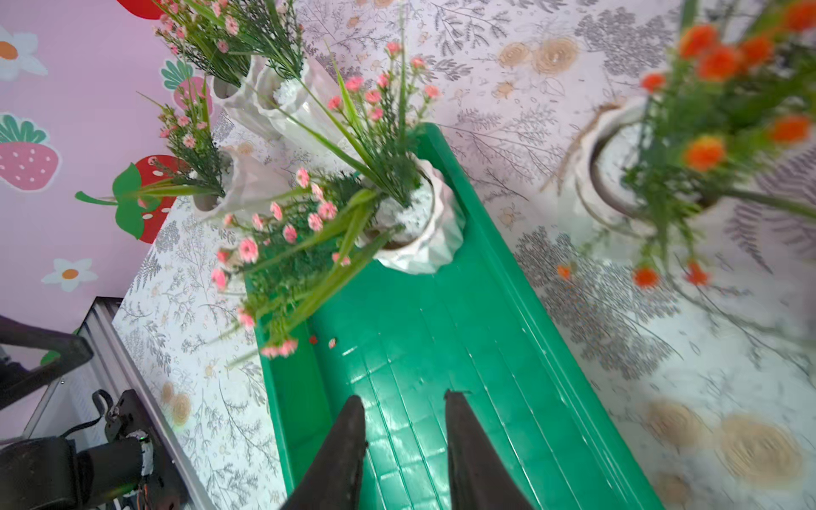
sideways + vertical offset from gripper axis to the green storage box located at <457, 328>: right: 2.0 in and down: 3.7 in
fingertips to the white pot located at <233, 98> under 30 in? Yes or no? yes
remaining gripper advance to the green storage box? approximately 5.9 in
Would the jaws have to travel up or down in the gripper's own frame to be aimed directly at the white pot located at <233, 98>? up
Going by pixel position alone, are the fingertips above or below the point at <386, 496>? above
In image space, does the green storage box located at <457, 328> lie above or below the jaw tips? above
